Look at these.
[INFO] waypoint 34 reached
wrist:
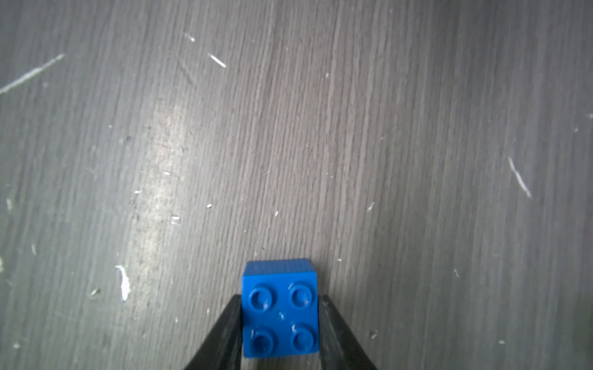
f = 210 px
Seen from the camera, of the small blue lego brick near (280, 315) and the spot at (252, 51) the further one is the spot at (252, 51).
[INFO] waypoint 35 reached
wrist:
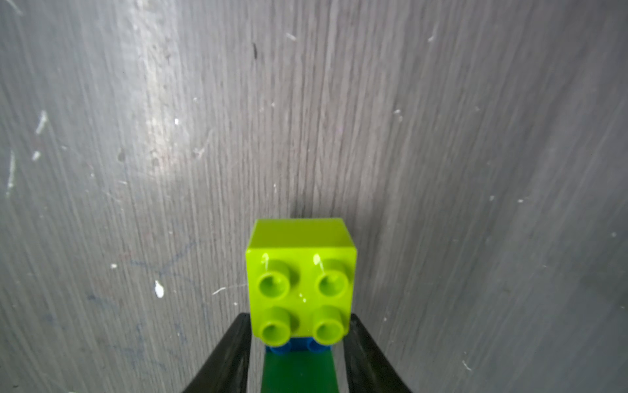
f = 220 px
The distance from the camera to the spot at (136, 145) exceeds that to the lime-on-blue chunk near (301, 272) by 0.025 m.
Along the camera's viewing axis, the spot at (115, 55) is 0.078 m out.
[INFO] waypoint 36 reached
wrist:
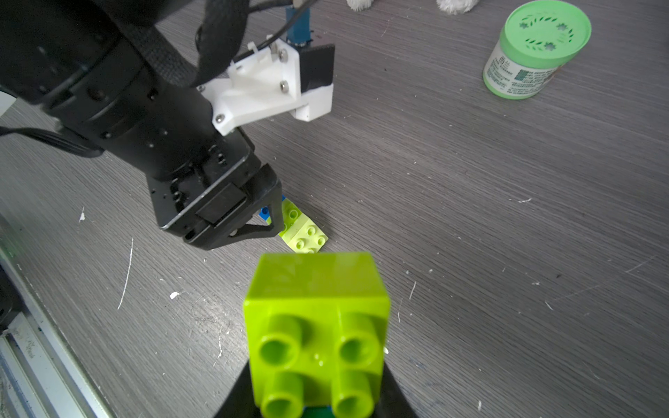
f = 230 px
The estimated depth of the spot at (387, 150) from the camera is 0.267 m.
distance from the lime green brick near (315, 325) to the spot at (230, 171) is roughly 0.092 m
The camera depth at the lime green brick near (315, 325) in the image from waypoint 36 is 0.058 m.
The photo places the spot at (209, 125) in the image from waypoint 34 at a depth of 0.106 m.
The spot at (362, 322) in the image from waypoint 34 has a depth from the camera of 0.105 m.
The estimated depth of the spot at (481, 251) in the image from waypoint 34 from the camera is 0.111 m.
